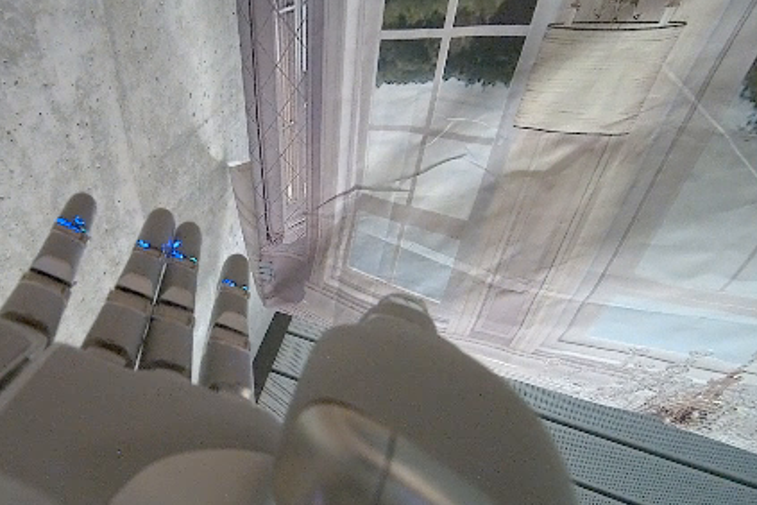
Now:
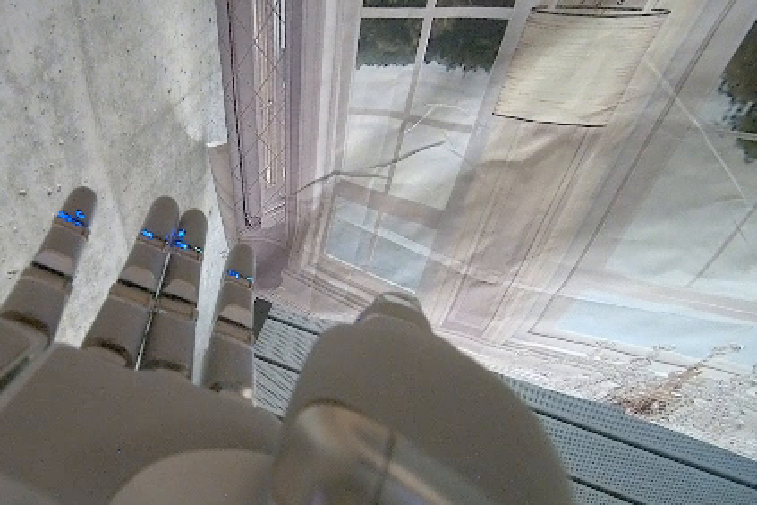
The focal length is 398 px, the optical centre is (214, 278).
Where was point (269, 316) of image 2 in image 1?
[289, 331]
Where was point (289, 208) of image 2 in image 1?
[310, 223]
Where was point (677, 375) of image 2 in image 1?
[717, 381]
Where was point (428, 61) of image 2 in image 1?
[447, 78]
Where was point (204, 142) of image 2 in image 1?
[226, 161]
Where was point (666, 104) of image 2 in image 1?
[688, 111]
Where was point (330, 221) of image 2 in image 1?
[352, 234]
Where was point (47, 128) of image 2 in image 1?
[85, 152]
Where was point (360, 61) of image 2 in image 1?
[380, 80]
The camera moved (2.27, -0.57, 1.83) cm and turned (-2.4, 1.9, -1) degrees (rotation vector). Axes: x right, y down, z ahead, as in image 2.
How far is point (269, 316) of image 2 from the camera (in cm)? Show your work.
In image 1: (289, 331)
Lens distortion: small
With the camera's turn undone = (289, 331) rotated by (2.4, -1.9, 1) degrees = (274, 315)
Disparity in x = 274 - 269 = 5 px, too small to triangulate
Depth: about 172.5 cm
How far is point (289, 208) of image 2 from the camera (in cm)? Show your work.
In image 1: (310, 223)
Lens distortion: small
With the camera's turn undone = (310, 223) rotated by (2.4, -1.9, 1) degrees = (298, 208)
Disparity in x = 298 - 289 = 9 px, too small to triangulate
Depth: about 77.2 cm
